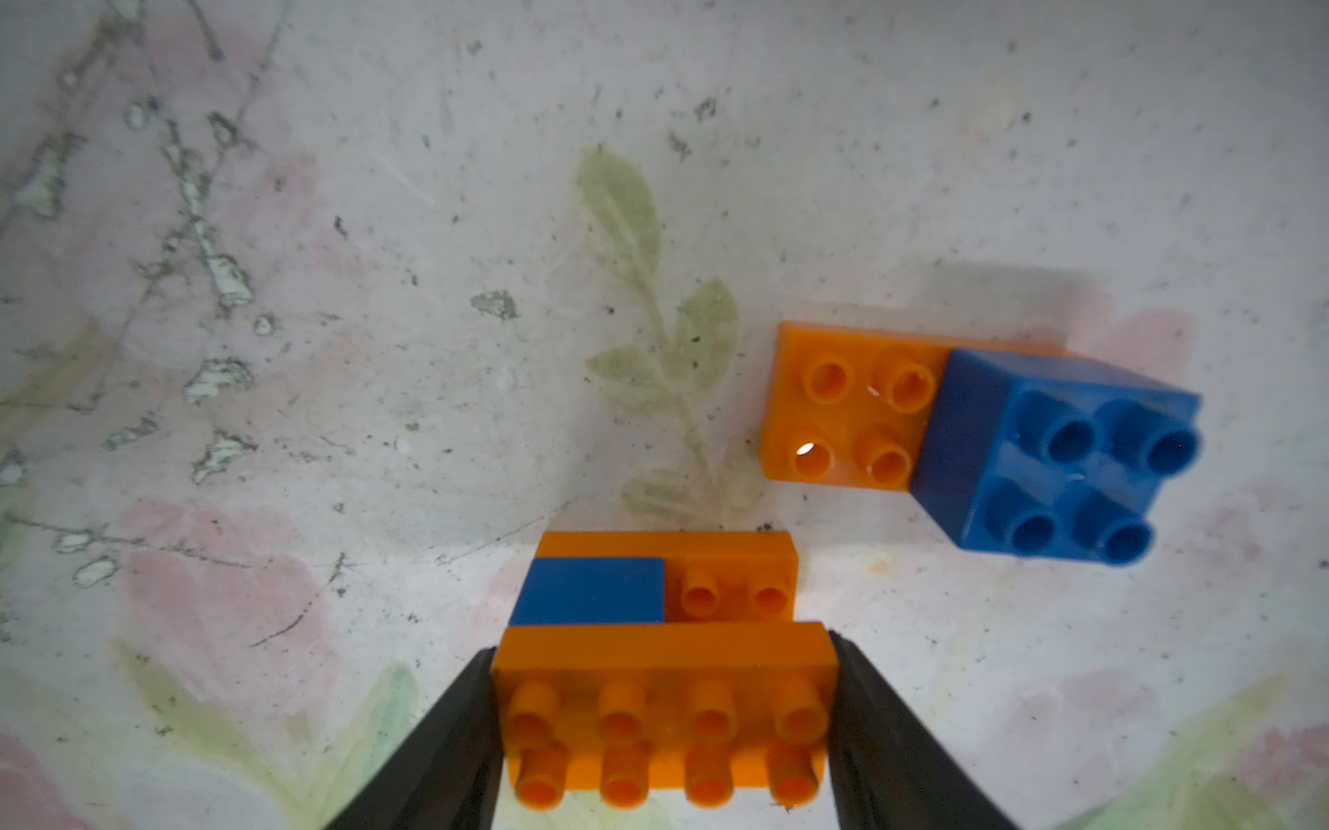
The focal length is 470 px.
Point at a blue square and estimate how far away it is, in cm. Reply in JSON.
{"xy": [590, 591], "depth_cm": 10.0}
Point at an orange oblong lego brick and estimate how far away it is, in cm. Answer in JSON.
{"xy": [664, 725], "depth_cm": 8.4}
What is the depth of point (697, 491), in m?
0.116
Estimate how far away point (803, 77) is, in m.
0.086
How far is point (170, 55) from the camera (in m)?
0.087
